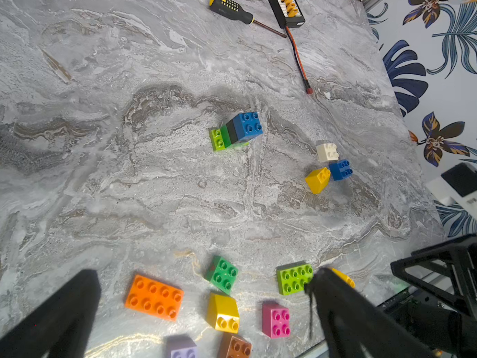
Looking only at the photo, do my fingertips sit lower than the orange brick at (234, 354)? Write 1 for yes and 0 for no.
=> 0.
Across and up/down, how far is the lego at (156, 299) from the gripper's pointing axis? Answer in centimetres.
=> It's 6.0 centimetres left and 17.8 centimetres down.
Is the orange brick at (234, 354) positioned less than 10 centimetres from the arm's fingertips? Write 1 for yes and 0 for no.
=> 0
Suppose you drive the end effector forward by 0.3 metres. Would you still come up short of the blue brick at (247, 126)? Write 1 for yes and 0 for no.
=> 0
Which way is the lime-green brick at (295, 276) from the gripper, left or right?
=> Right, as far as I can tell.
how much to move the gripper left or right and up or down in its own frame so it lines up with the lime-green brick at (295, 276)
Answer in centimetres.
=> It's 13.6 centimetres right and 23.0 centimetres down.
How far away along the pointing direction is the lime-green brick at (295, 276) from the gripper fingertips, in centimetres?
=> Roughly 17.1 centimetres ahead of the tips.
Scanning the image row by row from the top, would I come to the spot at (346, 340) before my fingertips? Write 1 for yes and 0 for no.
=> 0.
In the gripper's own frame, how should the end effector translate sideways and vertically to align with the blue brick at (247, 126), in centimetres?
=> Move 5.6 centimetres right and 2.6 centimetres down.
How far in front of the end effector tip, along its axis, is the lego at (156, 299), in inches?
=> Something like 4.2 inches.
